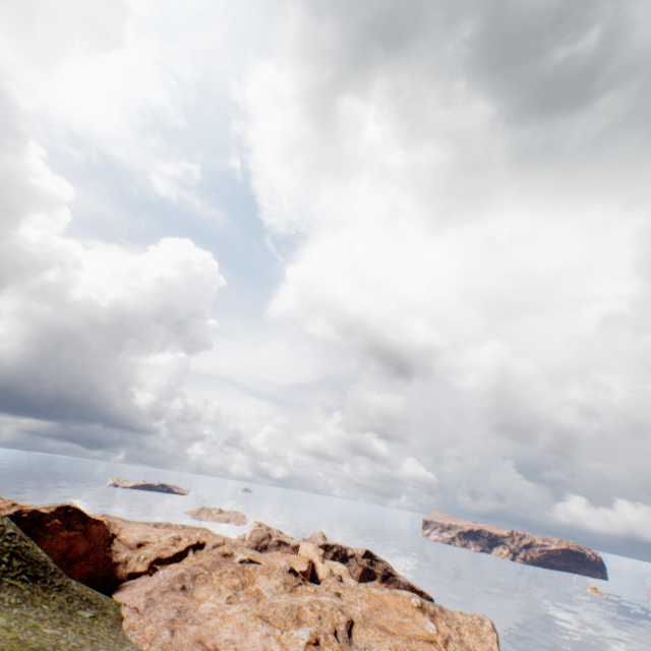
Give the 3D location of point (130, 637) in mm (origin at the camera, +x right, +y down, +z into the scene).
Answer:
(-16672, 26684, 27859)

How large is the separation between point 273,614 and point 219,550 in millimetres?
23900

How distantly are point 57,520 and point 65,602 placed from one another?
58.0 feet

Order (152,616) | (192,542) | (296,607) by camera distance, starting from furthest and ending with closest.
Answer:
(192,542) → (296,607) → (152,616)

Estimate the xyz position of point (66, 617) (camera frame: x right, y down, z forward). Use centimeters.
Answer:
(-2053, 2319, 2581)

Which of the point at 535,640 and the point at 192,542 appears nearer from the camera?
the point at 192,542

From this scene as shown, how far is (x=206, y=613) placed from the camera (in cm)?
3450

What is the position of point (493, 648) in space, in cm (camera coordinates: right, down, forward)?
(2701, 5181, 5222)

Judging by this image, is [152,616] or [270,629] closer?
[152,616]

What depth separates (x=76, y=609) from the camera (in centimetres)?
2833

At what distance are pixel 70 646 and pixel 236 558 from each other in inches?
1671

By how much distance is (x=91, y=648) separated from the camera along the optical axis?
22188mm

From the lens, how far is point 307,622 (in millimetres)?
35938

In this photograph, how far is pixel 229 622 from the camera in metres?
33.8

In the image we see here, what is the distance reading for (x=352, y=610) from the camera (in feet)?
142

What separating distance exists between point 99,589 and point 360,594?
35.9 metres

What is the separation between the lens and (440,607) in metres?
62.1

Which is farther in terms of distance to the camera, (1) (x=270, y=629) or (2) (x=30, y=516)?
(2) (x=30, y=516)

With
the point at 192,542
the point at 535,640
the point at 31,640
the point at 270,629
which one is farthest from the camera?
the point at 535,640

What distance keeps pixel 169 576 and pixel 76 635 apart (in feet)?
76.8

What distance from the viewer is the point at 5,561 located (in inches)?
1043

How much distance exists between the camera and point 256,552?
253ft

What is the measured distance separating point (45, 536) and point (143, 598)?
49.7 ft
